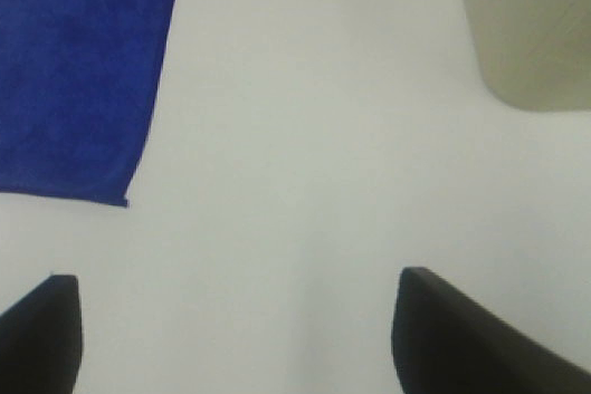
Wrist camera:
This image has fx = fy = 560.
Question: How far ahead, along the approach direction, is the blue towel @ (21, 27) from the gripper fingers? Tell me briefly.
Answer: To be level with the blue towel @ (21, 27), the gripper must still advance 27.8 centimeters.

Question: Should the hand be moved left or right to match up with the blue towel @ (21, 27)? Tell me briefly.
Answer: From the hand's current position, the blue towel @ (21, 27) is to the left.

